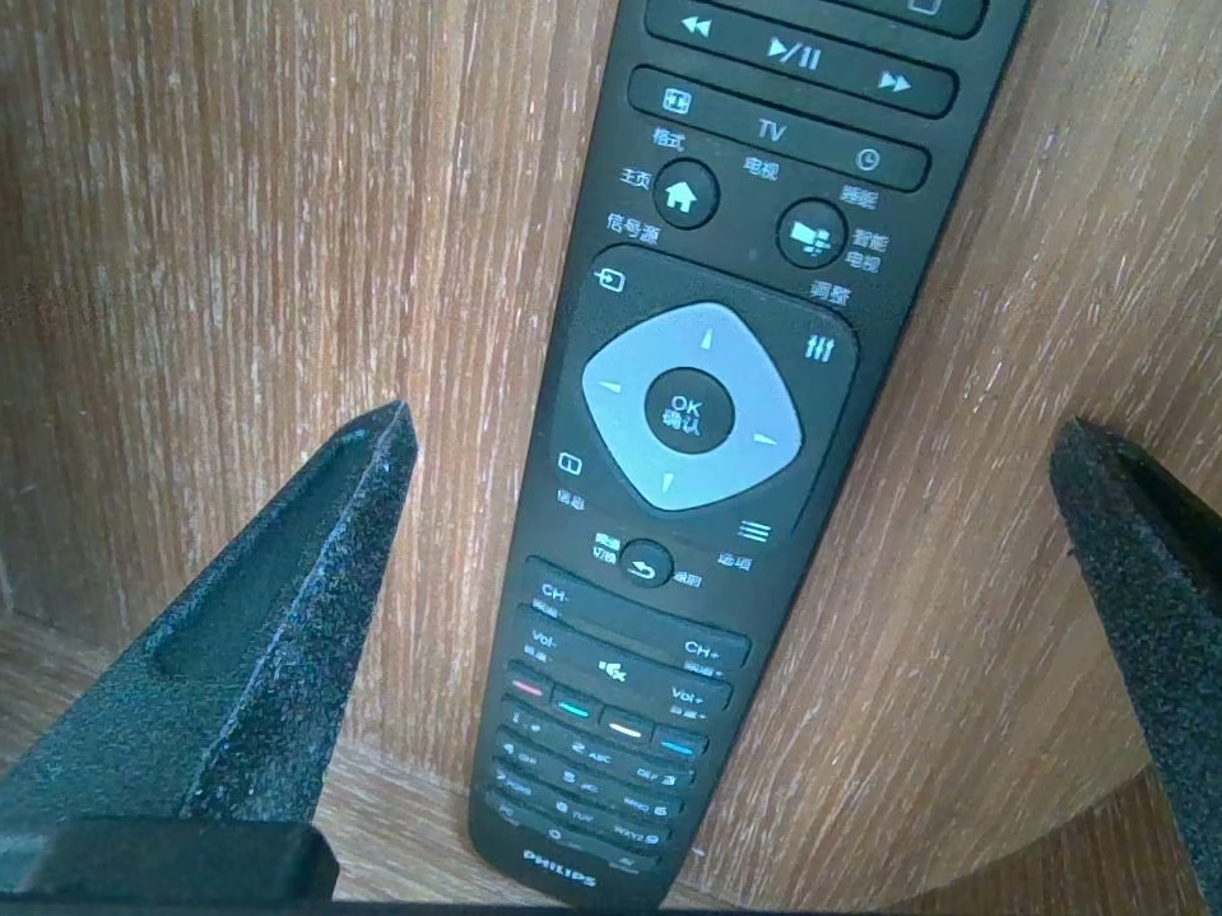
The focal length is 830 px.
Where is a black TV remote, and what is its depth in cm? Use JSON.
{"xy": [789, 117], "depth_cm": 10.2}
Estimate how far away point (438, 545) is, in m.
0.174
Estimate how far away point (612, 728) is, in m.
0.154
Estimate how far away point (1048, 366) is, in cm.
12.5
